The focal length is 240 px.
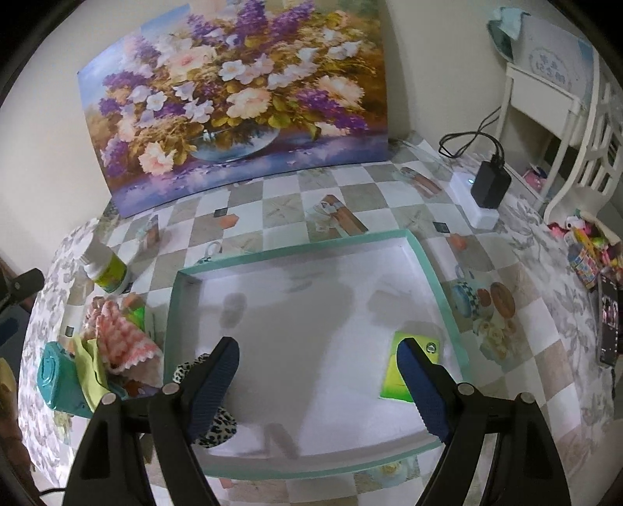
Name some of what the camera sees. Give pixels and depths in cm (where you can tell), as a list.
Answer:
- leopard-print pouch (218,424)
- green packet (396,382)
- checked tablecloth (350,187): 36.0 cm
- black charger (489,182): 25.0 cm
- big flower painting (233,97): 29.7 cm

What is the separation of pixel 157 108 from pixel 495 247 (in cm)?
60.0

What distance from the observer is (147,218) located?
386mm

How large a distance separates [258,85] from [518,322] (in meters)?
0.510

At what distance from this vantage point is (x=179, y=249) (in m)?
0.322

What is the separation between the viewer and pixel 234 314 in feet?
0.829

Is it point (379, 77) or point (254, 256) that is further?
point (379, 77)

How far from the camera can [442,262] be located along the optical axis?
271mm

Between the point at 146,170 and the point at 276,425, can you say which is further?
the point at 146,170

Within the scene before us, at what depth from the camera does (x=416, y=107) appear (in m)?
0.396

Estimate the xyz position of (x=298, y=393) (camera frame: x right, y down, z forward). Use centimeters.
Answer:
(-1.6, 11.1, 20.2)

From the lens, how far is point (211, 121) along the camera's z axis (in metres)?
0.318

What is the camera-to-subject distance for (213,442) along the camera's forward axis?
14.7 cm

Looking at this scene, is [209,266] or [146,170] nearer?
[209,266]

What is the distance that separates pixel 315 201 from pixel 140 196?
36.7cm

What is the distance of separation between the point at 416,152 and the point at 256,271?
0.399m

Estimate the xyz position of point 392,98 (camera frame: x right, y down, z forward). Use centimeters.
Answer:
(16.2, -37.0, 38.5)

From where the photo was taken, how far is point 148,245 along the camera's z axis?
1.110 ft
